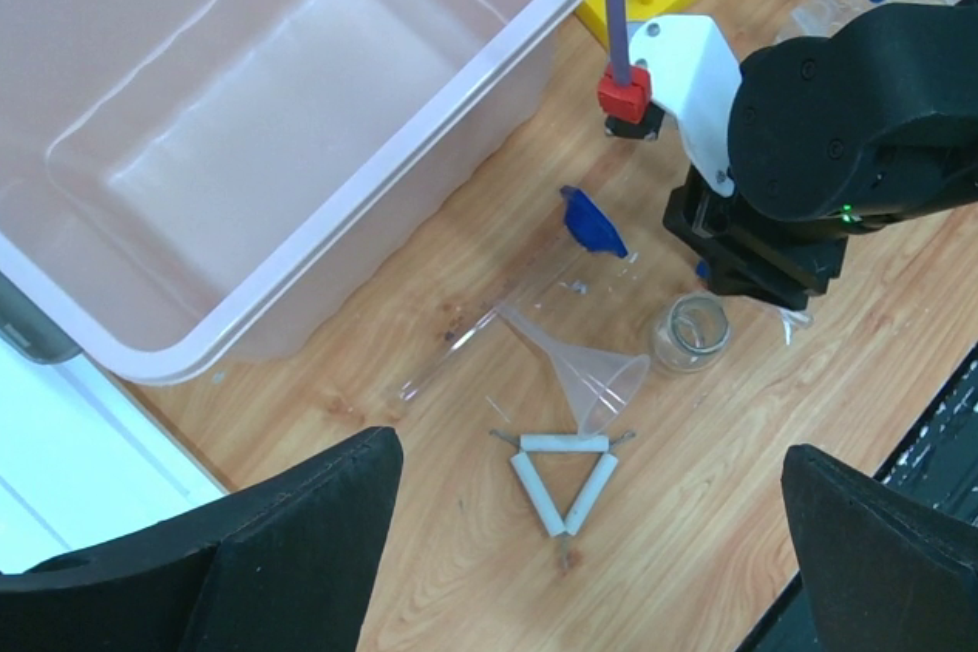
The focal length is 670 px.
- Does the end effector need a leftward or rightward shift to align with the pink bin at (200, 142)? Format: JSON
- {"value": "left"}
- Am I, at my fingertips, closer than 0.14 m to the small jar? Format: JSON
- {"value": false}
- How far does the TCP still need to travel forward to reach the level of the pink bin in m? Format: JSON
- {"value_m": 0.297}
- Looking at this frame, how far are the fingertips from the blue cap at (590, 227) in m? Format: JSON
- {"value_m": 0.267}
